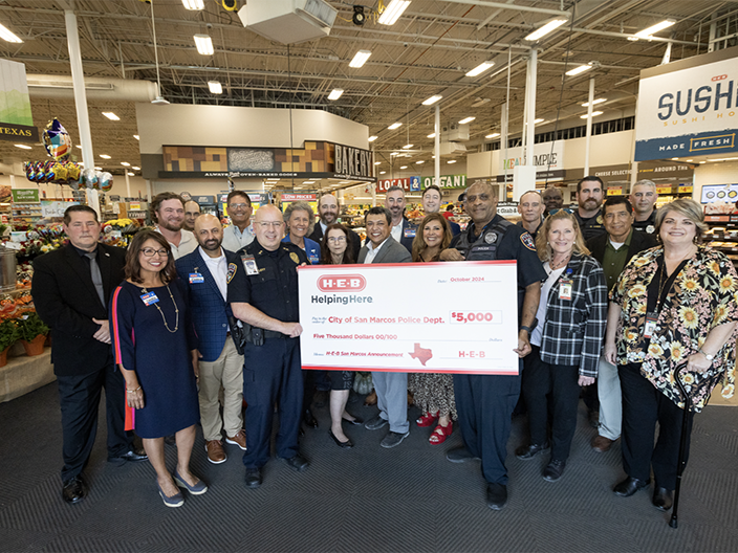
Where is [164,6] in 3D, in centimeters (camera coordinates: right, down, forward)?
(-403, -532, 777)

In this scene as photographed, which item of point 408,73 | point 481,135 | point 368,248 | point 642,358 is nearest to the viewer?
point 642,358

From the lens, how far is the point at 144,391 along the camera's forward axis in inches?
85.3

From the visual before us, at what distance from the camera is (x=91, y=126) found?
17.3 meters

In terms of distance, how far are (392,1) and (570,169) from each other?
13.3 metres

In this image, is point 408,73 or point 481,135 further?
point 481,135

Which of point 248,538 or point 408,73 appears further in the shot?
point 408,73

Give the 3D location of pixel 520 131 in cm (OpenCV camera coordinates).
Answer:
(842, -806, 2128)

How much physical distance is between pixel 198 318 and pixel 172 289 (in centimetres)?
44

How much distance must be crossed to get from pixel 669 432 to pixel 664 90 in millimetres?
7941

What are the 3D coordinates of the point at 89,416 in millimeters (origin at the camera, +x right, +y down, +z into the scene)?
(-1785, 895, 2540)

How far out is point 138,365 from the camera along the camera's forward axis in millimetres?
2147

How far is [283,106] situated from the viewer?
47.6 feet

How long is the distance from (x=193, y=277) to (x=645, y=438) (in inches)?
116

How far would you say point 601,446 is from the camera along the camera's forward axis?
9.08ft

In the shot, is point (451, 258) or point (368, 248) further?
point (368, 248)

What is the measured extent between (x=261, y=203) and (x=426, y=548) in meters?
9.56

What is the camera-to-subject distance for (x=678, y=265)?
78.3 inches

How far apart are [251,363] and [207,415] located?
72 cm

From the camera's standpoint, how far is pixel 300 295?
2.43 metres

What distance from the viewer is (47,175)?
229 inches

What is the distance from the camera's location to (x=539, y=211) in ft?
11.2

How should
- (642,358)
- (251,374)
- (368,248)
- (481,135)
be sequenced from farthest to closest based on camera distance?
(481,135), (368,248), (251,374), (642,358)
